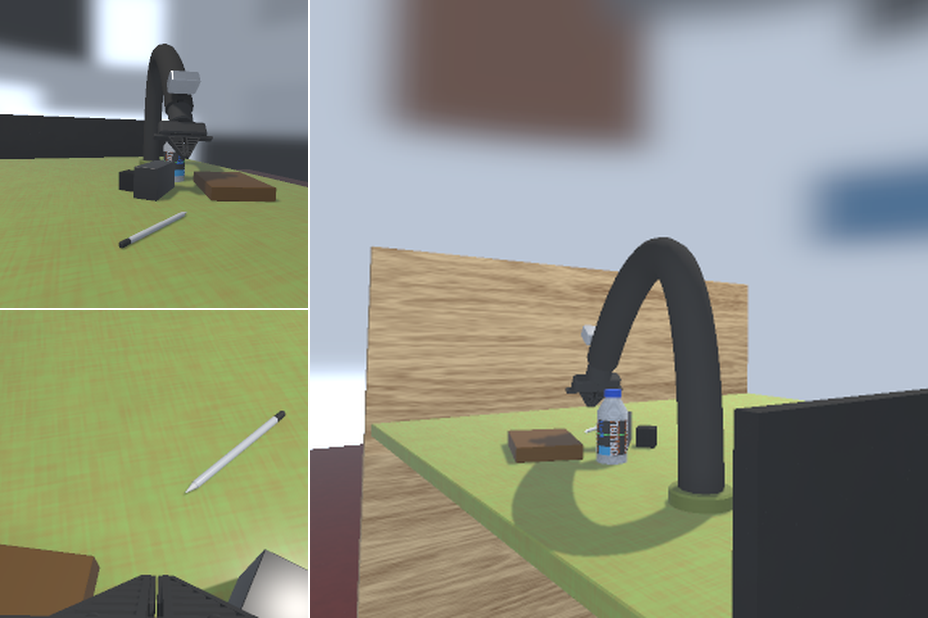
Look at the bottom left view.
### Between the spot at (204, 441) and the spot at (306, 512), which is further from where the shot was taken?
the spot at (204, 441)

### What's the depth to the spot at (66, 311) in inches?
~16.1 in

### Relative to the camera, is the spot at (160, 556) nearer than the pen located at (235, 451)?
yes

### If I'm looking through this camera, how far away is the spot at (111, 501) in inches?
~9.3 in

